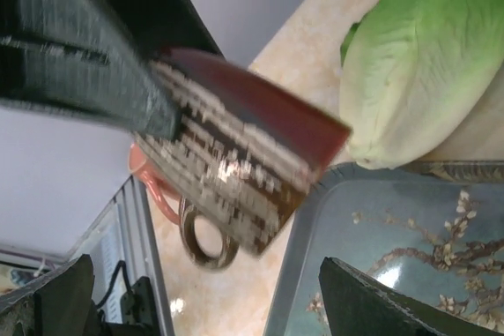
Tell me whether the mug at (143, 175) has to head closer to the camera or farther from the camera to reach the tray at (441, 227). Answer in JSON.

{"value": "closer"}

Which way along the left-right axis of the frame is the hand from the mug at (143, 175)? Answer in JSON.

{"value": "right"}

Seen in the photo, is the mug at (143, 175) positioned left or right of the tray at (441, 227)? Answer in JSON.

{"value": "left"}

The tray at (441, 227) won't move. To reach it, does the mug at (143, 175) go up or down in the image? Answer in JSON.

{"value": "down"}

